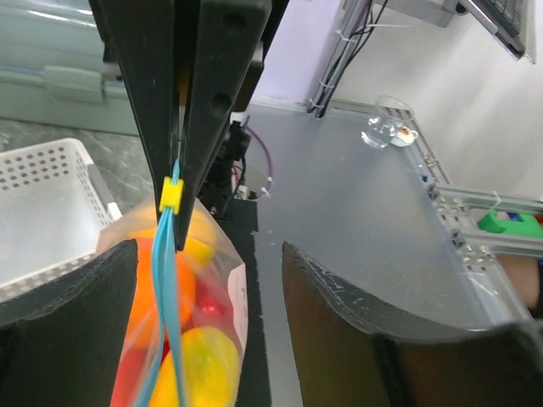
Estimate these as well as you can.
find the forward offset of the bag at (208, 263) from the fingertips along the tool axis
5.2 cm
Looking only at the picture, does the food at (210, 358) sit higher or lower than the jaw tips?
lower
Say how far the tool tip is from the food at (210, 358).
10.6 cm
